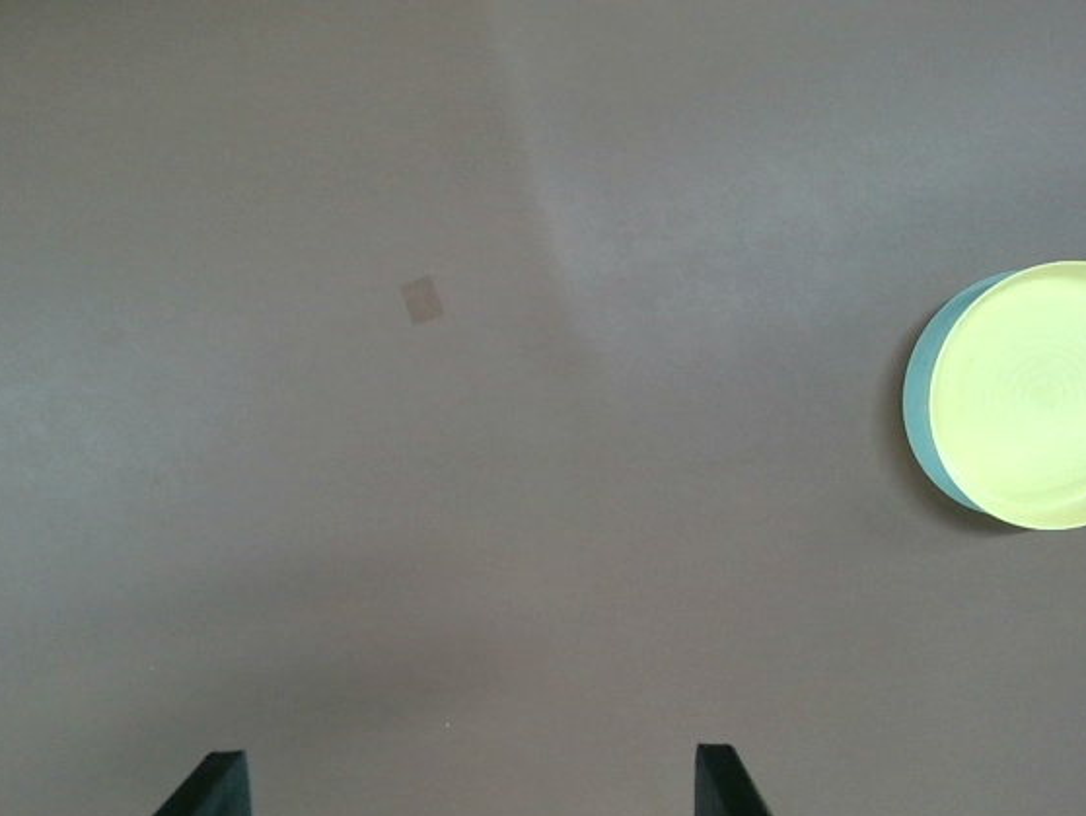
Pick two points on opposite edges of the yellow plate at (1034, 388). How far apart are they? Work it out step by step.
Real size ≈ 18.5 cm
Opposite edges: (1034, 267), (1034, 526)
Apparent size = 526 - 267 = 259 px
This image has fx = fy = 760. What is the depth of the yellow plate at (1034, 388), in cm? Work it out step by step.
Depth = focal length · real size / apparent size = 760 · 18.5 / 259 = 54.3 cm
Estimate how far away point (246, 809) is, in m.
0.150
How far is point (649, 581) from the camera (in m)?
0.564
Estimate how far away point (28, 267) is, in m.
0.538
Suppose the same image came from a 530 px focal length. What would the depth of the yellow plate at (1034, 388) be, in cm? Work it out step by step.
Depth = focal length · real size / apparent size = 530 · 18.5 / 259 = 37.9 cm
